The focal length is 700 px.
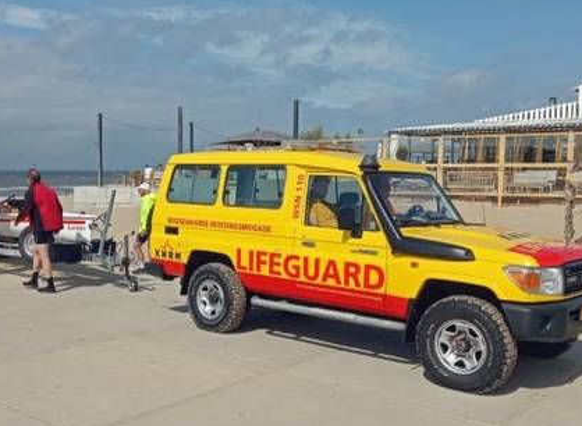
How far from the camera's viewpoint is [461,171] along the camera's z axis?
87.0ft

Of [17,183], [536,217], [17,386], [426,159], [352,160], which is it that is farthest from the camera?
[17,183]

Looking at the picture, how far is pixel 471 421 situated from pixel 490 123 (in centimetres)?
2740

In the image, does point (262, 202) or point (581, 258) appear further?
point (262, 202)

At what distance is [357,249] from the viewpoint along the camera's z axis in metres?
6.53

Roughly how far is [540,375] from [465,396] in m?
1.11

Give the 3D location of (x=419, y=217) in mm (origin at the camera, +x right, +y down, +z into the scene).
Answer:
(1238, 48, 6798)

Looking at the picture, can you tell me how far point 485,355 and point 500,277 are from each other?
0.65 meters

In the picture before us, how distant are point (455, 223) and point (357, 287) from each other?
1254 millimetres

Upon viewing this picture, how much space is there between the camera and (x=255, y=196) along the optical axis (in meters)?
7.43

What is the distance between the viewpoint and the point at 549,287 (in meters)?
5.73

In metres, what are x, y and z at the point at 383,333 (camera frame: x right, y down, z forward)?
(1.04, 1.36, 7.90)

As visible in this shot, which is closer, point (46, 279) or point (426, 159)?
point (46, 279)

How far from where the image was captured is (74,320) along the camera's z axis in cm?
811

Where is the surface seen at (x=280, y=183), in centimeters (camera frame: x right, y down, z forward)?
(-11, -31, 725)

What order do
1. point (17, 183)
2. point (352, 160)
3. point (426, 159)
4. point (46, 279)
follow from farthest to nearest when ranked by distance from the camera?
point (17, 183)
point (426, 159)
point (46, 279)
point (352, 160)

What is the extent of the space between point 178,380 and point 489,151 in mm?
25921

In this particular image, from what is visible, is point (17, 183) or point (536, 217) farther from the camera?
point (17, 183)

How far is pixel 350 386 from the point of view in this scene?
19.5 feet

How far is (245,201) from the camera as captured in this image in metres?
7.50

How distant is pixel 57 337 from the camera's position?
286 inches

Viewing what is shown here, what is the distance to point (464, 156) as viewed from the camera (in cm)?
3049

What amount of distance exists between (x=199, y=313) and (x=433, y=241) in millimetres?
2969
